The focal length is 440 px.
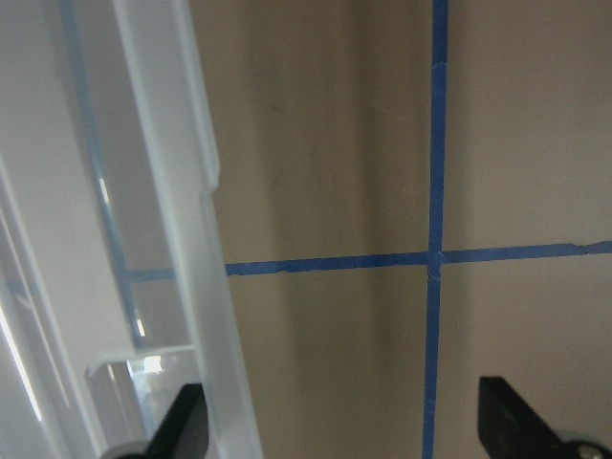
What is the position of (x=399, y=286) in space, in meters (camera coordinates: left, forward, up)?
(-0.067, 0.339, -0.046)

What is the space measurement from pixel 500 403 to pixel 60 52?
0.314 metres

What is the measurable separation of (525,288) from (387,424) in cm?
16.2

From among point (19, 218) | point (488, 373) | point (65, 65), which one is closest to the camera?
point (65, 65)

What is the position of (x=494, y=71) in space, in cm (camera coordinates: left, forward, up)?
(-12.1, 29.2, 10.3)

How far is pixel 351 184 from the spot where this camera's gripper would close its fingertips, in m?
0.180

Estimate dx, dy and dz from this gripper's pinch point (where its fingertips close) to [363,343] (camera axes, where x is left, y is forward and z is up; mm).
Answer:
(-31, 194, -34)

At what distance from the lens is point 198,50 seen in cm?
28.6

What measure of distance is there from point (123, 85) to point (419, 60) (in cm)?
19.5

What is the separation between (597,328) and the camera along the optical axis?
353 mm

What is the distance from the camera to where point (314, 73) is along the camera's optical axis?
0.956 ft

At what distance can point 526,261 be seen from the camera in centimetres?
33.5

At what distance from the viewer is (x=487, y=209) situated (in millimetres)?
322

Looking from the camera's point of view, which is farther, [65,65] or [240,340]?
[240,340]

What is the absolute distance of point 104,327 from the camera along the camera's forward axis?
345 millimetres

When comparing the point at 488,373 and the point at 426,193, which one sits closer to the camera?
the point at 426,193

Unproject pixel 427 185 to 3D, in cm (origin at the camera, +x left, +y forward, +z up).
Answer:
(-8.3, 31.5, 2.9)

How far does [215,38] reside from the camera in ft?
0.932

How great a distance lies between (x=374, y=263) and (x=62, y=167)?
0.762 ft

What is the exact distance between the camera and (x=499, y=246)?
330 mm

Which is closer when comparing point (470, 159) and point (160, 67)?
point (160, 67)

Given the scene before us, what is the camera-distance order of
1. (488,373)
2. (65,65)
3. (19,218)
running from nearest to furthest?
1. (65,65)
2. (19,218)
3. (488,373)

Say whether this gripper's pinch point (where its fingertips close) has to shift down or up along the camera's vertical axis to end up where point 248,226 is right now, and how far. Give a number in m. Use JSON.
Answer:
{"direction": "up", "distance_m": 0.060}

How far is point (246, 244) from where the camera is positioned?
1.072 ft

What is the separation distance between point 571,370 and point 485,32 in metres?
0.278

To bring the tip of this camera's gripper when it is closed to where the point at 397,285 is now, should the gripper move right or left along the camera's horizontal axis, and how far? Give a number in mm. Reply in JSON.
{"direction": "right", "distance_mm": 55}

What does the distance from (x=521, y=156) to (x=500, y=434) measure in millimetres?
231
